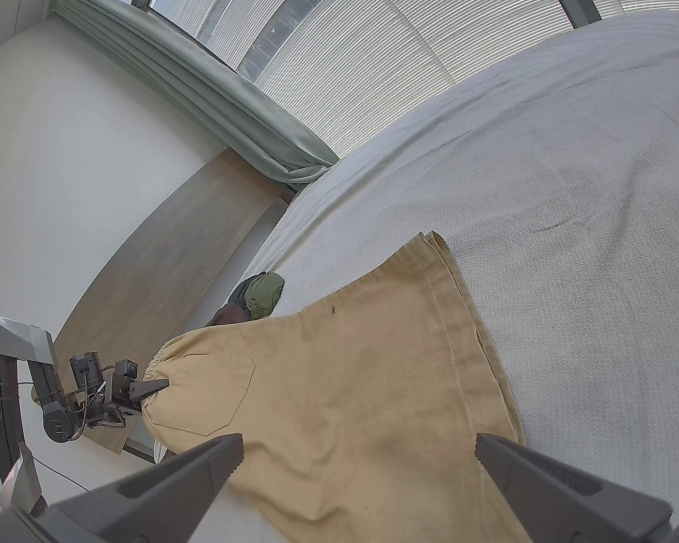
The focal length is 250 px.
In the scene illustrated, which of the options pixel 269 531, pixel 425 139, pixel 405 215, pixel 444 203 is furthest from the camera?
pixel 425 139

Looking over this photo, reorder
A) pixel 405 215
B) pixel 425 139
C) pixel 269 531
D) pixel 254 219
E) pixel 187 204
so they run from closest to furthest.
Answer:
1. pixel 269 531
2. pixel 405 215
3. pixel 425 139
4. pixel 187 204
5. pixel 254 219

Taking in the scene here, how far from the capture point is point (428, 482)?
0.318ft

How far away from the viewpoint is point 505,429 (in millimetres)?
94

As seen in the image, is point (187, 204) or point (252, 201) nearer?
point (187, 204)

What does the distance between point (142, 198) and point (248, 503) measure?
1.23 metres

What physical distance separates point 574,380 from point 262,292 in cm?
51.5

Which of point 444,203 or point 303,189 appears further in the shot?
point 303,189

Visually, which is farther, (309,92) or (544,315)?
(309,92)

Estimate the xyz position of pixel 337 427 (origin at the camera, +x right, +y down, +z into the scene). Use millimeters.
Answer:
(-3, 117, 167)

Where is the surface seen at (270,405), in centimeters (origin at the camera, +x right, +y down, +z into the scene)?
(-6.9, 12.8, 21.9)

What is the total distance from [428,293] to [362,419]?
0.11 meters

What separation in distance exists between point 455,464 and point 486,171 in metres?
0.30

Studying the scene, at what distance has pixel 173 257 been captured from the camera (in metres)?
0.95

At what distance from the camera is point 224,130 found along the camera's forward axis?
1.20 metres

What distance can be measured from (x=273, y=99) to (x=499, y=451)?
152.6 centimetres

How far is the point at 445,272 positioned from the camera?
0.647ft

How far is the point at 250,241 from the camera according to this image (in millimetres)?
1212

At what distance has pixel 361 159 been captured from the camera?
865 millimetres

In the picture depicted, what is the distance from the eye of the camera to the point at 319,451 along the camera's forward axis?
16.0cm

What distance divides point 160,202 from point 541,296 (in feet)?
4.31

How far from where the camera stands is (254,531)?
0.16 m

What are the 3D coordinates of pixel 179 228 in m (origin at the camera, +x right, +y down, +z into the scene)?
(-0.696, -0.204, 1.009)
